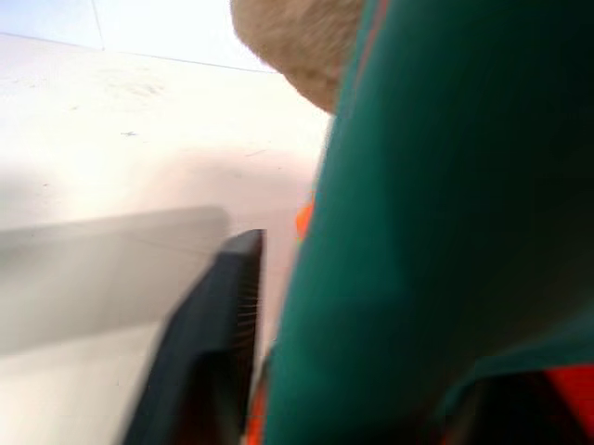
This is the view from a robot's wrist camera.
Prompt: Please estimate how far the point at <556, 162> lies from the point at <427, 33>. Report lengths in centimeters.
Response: That's roughly 2.4 centimeters.

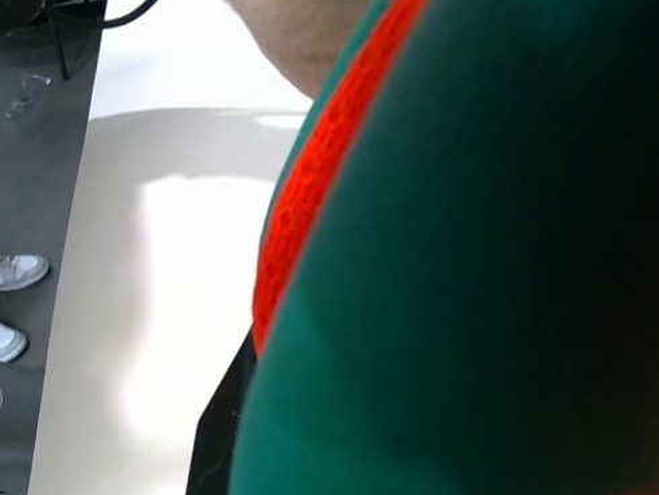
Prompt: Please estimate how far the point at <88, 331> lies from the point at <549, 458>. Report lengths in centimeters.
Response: That's roughly 27.4 centimeters.

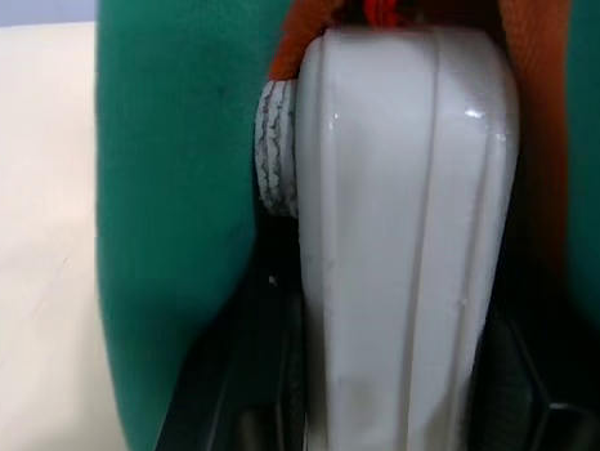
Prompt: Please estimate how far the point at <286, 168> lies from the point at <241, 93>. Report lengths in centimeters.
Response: That's roughly 1.3 centimeters.

